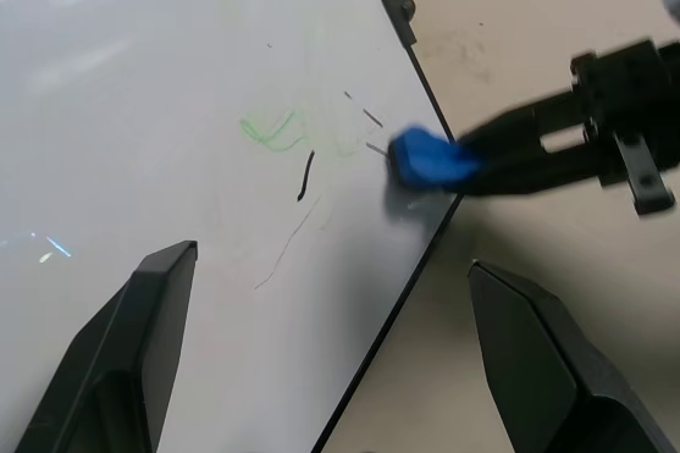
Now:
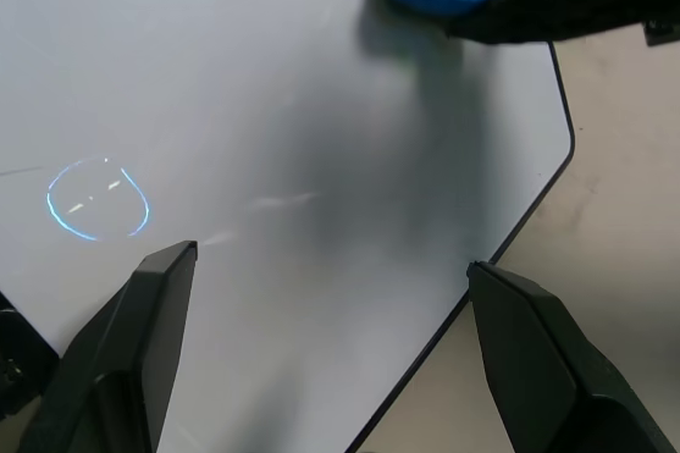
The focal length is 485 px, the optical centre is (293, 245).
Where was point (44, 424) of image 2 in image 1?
on the gripper
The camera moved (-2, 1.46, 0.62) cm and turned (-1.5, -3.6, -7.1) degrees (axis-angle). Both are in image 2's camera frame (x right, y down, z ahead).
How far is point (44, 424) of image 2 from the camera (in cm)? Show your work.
Match in image 1: it moves with the camera, so can't triangulate
Estimated depth: about 6.7 cm
